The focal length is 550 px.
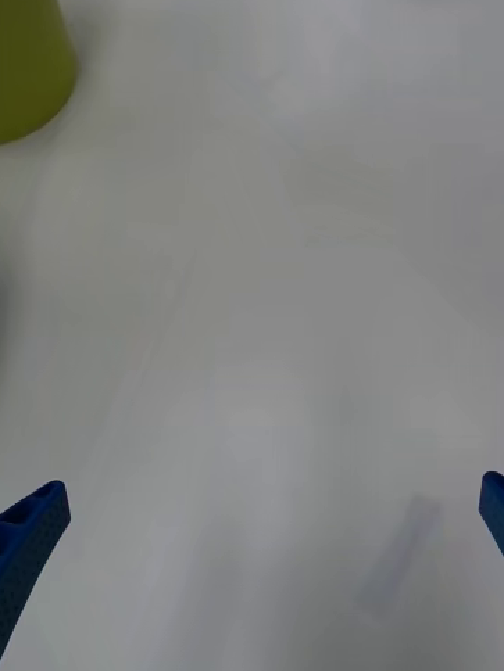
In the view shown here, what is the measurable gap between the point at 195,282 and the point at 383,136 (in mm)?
213

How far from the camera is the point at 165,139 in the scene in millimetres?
487

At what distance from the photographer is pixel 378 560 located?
356 mm

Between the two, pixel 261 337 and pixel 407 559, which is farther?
pixel 261 337

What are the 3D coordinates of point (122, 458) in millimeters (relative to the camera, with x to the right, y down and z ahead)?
(-91, 87, 388)

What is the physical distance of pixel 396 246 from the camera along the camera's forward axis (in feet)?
1.431

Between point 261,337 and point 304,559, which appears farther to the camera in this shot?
point 261,337

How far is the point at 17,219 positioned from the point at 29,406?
16.4 centimetres

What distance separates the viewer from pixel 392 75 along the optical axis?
0.499m

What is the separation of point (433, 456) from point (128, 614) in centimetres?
23.0

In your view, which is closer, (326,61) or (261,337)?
(261,337)

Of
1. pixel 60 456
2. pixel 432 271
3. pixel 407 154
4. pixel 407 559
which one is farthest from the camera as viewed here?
pixel 407 154

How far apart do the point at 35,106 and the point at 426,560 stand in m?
0.478

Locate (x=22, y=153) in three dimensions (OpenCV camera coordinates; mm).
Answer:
(-201, -161, 490)

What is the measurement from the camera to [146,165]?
0.477 meters

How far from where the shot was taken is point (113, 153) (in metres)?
0.484

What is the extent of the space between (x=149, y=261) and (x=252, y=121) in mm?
162

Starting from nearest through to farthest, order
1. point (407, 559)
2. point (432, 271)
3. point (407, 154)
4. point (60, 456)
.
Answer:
point (407, 559) → point (60, 456) → point (432, 271) → point (407, 154)

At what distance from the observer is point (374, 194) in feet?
1.491

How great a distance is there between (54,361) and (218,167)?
0.211 metres

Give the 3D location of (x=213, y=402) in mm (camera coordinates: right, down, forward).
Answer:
(-28, 49, 399)

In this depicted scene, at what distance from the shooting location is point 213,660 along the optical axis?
340 millimetres

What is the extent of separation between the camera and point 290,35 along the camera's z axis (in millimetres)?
523
